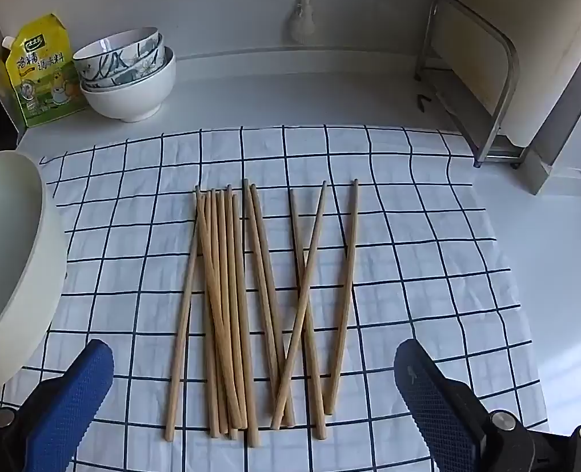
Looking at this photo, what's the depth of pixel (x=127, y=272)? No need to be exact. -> 30 centimetres
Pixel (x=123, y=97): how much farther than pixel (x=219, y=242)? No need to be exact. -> 5 centimetres
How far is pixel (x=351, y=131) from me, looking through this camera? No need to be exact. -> 38 centimetres
